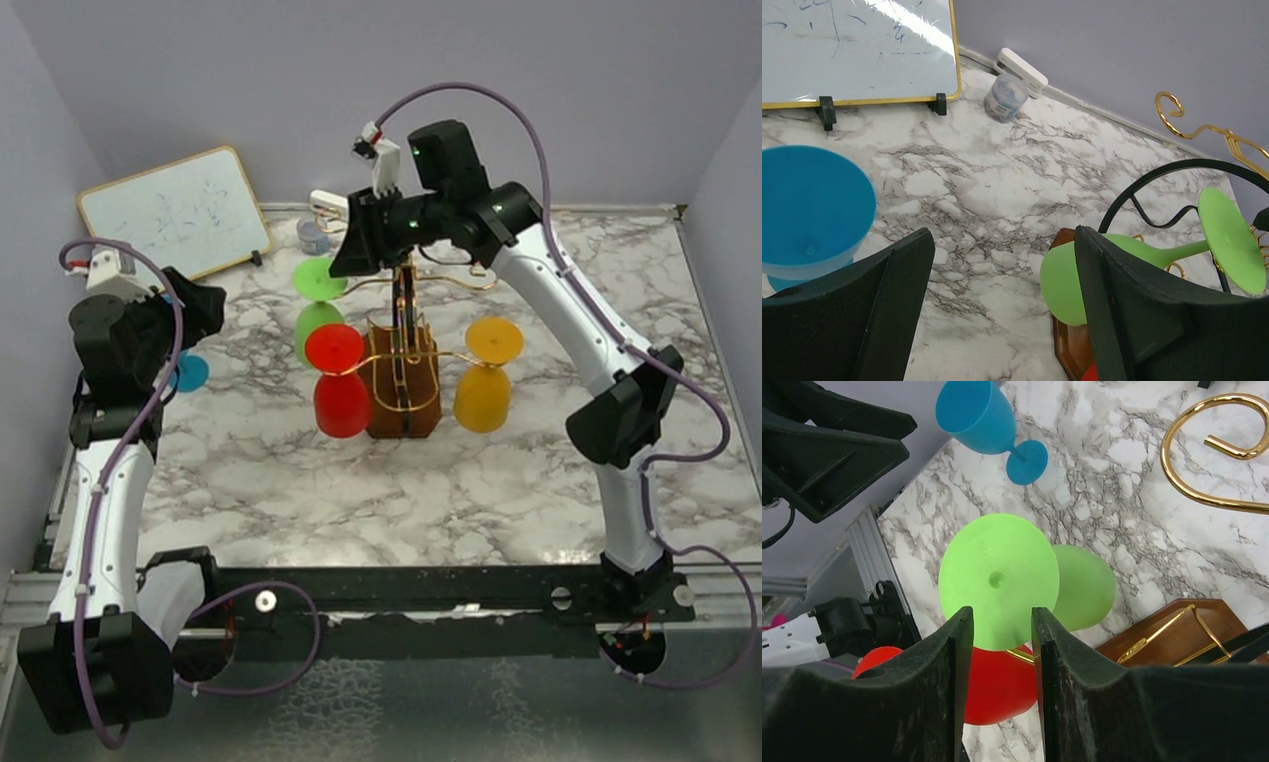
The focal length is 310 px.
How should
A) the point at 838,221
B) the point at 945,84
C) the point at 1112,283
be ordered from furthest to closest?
the point at 945,84 → the point at 838,221 → the point at 1112,283

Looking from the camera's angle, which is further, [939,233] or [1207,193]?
[939,233]

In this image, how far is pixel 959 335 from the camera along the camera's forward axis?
1.185 feet

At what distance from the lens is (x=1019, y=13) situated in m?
0.509

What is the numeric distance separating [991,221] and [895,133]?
180mm

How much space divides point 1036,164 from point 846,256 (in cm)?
37.0

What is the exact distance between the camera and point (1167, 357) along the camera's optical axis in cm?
6.2

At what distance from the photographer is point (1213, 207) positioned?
208 millimetres

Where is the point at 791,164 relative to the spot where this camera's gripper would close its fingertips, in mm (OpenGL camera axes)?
(-149, 39, -62)

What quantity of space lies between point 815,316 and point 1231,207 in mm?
253

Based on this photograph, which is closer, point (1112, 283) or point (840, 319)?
point (840, 319)

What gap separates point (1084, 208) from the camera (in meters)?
0.546

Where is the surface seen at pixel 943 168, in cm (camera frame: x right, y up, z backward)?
(-10.6, 3.7, -43.9)

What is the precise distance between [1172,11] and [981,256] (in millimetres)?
497

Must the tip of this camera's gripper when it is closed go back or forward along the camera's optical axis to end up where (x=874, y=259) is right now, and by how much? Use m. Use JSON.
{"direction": "back", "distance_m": 0.048}

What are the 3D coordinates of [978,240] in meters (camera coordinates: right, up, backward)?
(-0.054, -0.062, -0.422)

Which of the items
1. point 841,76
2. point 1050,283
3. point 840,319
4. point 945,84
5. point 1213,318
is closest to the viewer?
point 1213,318

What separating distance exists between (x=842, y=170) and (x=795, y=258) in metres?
0.107

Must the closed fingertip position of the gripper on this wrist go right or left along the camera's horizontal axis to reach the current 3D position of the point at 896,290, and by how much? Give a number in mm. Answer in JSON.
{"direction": "left", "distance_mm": 33}

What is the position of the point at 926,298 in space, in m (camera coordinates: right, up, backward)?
(-0.106, -0.121, -0.360)

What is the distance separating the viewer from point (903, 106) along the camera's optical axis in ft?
1.464

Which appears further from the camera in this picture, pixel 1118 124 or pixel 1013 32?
pixel 1118 124

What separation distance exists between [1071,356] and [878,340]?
0.377 m

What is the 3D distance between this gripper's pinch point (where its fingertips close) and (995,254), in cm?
28.5

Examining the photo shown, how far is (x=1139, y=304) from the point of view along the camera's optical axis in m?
0.073

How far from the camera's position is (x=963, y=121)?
0.489 m

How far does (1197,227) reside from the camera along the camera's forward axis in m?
0.702
